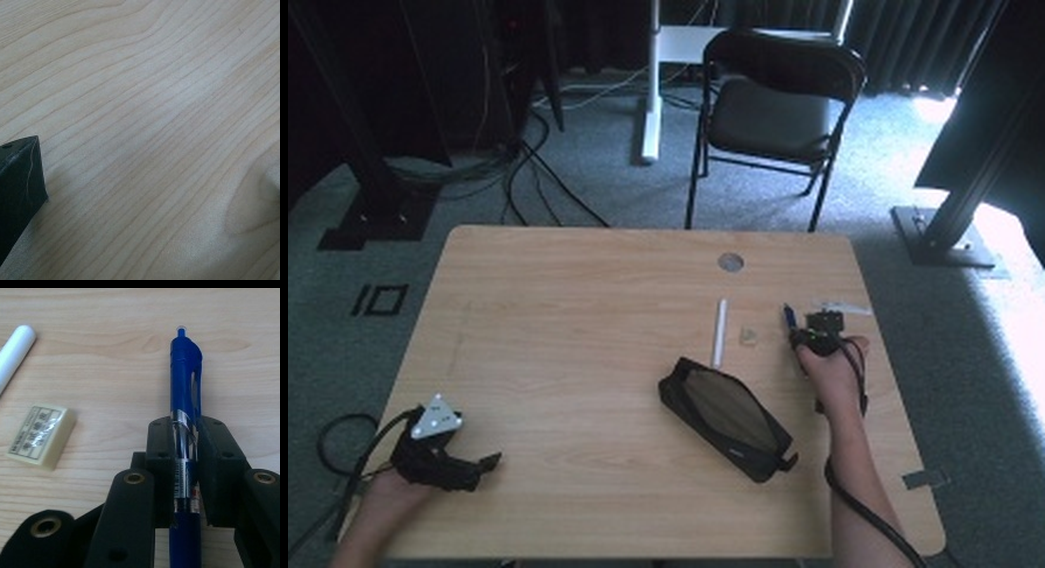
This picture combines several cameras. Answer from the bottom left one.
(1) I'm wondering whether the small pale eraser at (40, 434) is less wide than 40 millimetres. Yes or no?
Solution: yes
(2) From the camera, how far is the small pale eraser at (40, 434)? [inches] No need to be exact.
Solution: about 5 inches
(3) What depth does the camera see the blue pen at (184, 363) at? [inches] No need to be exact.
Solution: about 4 inches
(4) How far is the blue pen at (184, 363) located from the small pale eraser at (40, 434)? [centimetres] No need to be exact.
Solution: about 8 centimetres
